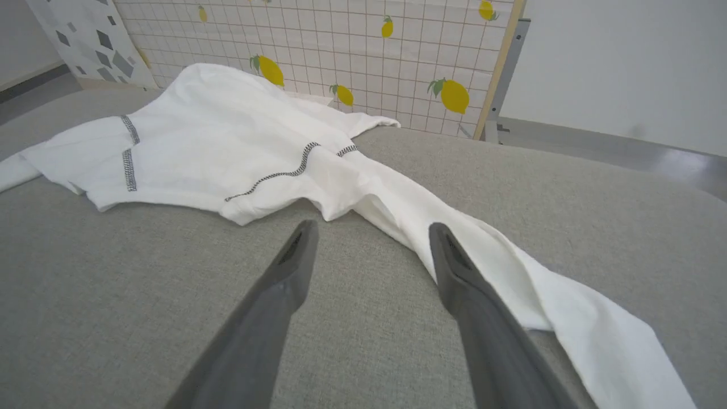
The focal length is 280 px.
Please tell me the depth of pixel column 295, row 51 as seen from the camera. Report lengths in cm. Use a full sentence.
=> The z-distance from the camera to pixel column 295, row 51 is 83.8 centimeters.
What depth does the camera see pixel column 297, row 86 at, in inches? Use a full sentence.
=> In camera coordinates, pixel column 297, row 86 has a depth of 36.1 inches.
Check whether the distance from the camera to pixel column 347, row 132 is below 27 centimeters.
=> no
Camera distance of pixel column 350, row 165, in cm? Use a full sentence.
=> The z-distance from the camera to pixel column 350, row 165 is 25.3 centimeters.
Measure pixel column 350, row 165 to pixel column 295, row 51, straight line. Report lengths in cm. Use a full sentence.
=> The real-world distance between pixel column 350, row 165 and pixel column 295, row 51 is approximately 74.8 centimeters.
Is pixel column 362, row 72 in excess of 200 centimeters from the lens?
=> no
